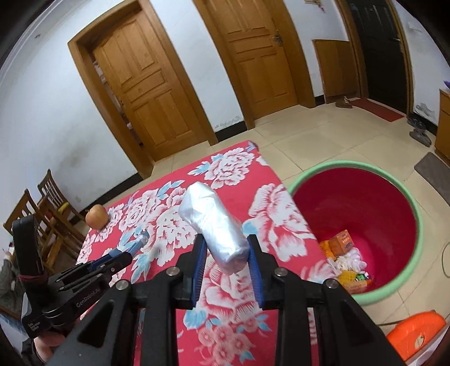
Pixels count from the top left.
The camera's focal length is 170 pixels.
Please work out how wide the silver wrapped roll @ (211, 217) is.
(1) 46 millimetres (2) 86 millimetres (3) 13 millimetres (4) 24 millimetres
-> (4) 24 millimetres
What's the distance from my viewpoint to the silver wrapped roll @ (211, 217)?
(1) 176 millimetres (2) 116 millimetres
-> (2) 116 millimetres
